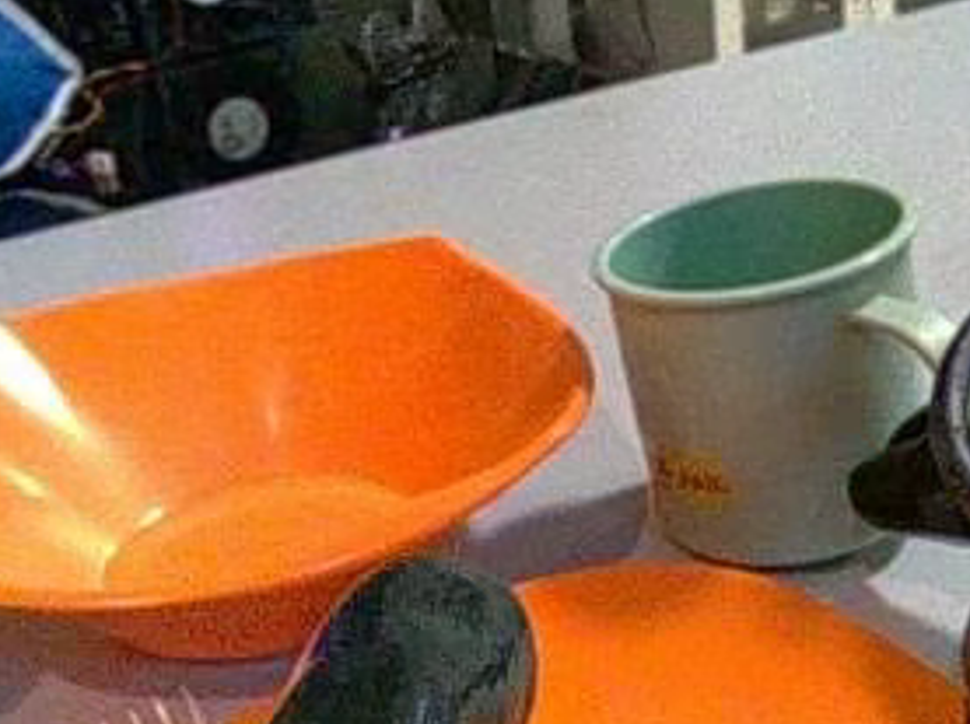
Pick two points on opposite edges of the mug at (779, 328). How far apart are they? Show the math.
Physical span: about 10.4 cm
Edges: (745, 190), (836, 557)
Span in pixels = sqrt((836 - 745)^2 + (557 - 190)^2) = 378 px
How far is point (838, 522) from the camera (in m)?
0.356
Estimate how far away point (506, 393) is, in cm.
39.6
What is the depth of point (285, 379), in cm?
43.0
